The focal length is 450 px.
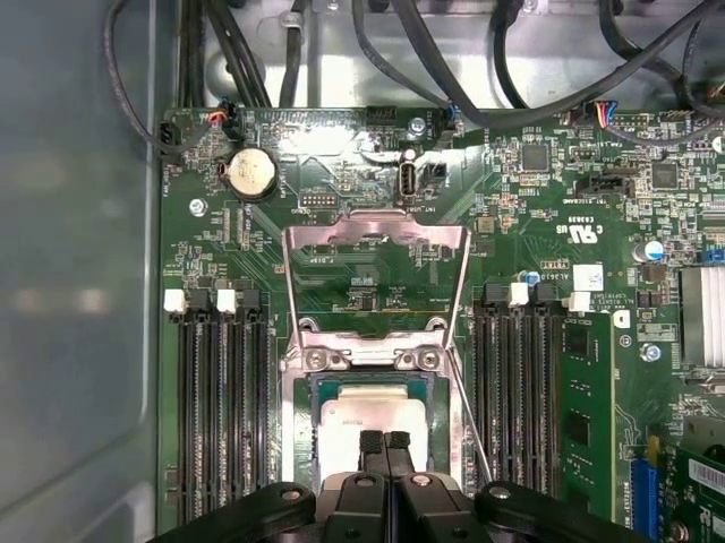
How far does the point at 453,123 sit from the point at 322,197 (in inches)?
2.45

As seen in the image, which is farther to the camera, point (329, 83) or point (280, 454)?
point (329, 83)

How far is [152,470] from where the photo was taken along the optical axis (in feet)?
0.612

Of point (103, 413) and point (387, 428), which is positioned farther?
point (387, 428)

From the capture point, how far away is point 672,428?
0.191m

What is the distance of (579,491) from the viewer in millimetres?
172

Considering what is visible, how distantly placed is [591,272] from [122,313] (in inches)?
7.54

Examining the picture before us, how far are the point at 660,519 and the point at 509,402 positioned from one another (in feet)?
0.241

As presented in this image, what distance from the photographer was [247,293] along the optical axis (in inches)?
6.86

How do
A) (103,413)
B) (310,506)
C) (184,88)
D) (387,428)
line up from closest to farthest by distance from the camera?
1. (310,506)
2. (103,413)
3. (387,428)
4. (184,88)

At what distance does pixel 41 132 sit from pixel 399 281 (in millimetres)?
132

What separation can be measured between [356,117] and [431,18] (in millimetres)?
66

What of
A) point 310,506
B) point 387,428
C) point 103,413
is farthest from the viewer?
point 387,428

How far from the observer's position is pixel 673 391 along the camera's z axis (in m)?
0.192

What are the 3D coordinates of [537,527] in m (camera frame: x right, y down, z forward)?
(0.039, 0.055, 0.097)

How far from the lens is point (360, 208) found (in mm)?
191

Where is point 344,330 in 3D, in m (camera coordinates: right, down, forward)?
(-0.006, 0.023, 0.190)

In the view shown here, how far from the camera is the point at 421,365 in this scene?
185 millimetres

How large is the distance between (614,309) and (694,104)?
9.4 cm

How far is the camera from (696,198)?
0.645 feet

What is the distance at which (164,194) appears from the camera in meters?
0.192

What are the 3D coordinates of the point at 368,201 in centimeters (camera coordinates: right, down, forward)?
(0.4, -3.2, 19.4)

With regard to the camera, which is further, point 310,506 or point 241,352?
point 241,352
